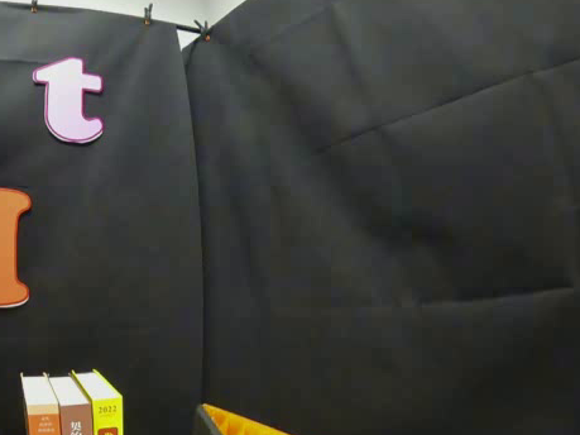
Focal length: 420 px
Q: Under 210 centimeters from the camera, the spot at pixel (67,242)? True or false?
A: true
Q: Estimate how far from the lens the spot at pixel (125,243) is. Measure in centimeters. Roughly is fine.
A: 97 centimeters
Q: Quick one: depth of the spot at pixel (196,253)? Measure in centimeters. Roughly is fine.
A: 109 centimeters
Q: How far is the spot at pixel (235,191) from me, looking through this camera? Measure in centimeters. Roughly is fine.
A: 112 centimeters
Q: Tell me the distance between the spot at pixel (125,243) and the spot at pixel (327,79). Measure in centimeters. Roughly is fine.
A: 69 centimeters
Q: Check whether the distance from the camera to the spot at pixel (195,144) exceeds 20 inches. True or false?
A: true
